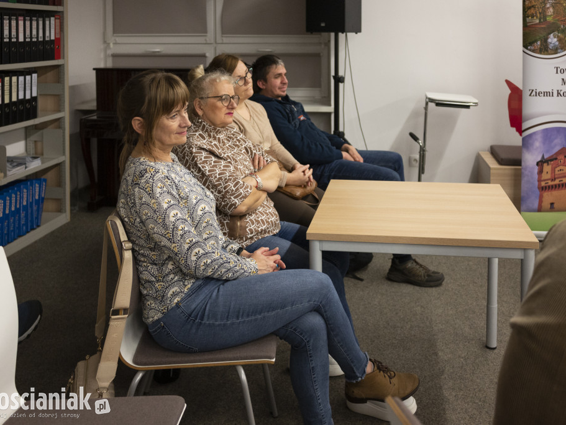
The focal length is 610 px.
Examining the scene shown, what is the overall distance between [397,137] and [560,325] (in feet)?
14.9

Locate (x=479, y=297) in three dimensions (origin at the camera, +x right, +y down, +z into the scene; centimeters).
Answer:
(102, 44, 313)

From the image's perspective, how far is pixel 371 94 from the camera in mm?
4966

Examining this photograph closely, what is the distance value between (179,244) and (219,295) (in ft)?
0.61

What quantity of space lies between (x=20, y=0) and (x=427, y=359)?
337cm

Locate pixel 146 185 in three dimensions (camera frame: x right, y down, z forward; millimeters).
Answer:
(-370, -72, 1657)

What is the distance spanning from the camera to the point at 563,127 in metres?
3.73

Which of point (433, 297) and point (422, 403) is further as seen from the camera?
point (433, 297)

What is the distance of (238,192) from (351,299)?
121 cm

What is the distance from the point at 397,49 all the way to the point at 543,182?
1.70 metres

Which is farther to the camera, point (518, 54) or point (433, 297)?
point (518, 54)

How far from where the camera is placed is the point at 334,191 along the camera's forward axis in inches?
100.0

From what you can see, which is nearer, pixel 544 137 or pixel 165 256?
pixel 165 256

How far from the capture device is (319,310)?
1780 mm

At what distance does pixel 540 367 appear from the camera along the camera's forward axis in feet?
2.14

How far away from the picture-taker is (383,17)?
15.8 feet

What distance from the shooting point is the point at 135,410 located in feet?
4.14

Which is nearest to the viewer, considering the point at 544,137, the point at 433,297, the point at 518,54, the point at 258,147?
the point at 258,147

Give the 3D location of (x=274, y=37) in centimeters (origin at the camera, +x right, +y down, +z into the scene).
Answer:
(-8, -152, 530)

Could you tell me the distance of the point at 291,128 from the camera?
11.2 ft

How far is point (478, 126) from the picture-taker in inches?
193

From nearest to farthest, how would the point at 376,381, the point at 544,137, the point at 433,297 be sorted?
the point at 376,381, the point at 433,297, the point at 544,137

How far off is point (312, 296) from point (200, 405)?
72cm
